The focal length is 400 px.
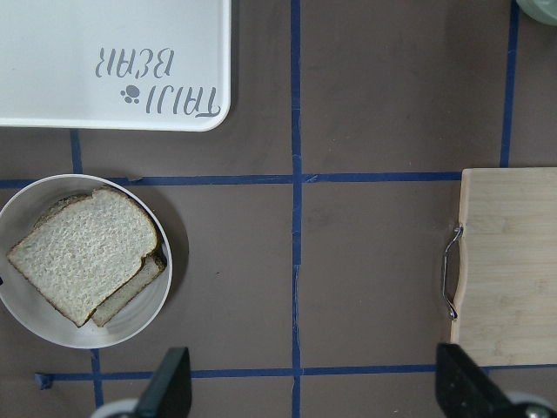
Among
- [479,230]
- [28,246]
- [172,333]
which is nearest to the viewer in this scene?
[28,246]

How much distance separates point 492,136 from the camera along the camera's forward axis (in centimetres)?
45.5

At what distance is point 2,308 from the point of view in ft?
1.57

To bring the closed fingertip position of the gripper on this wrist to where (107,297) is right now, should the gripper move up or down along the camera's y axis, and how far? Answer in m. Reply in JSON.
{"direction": "down", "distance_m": 0.038}

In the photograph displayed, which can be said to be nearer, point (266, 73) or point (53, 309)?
point (266, 73)

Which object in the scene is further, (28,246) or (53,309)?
(53,309)

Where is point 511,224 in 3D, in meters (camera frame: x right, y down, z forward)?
(0.259, 0.020, 0.456)

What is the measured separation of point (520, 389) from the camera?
508 mm

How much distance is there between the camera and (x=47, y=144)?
446 millimetres

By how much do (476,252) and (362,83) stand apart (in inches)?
9.15

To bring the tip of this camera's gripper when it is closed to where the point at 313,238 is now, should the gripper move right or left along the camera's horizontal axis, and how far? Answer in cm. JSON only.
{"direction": "right", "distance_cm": 2.4}

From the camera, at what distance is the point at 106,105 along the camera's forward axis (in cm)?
43.8

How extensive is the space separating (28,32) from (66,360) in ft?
1.24

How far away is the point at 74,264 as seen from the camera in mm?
427

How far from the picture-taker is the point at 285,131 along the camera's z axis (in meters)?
0.45

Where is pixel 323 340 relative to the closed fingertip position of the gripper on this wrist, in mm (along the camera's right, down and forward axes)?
(38, 104, 332)

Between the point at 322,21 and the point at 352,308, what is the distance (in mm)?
328

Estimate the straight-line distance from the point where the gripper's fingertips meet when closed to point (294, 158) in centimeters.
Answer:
31.5

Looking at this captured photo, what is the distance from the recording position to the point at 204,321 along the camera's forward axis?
1.589 feet

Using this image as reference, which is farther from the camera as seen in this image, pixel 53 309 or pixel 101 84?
pixel 53 309

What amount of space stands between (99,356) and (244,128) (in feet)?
1.07

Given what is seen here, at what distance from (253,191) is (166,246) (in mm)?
114

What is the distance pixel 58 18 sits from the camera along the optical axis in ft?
1.38

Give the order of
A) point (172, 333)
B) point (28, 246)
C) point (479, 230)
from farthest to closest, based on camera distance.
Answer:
point (172, 333) > point (479, 230) > point (28, 246)

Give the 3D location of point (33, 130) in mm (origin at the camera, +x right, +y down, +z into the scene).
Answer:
(-276, -84, 443)

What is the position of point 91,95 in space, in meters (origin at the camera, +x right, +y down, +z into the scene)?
(-0.208, -0.120, 0.435)

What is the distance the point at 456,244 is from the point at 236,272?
261mm
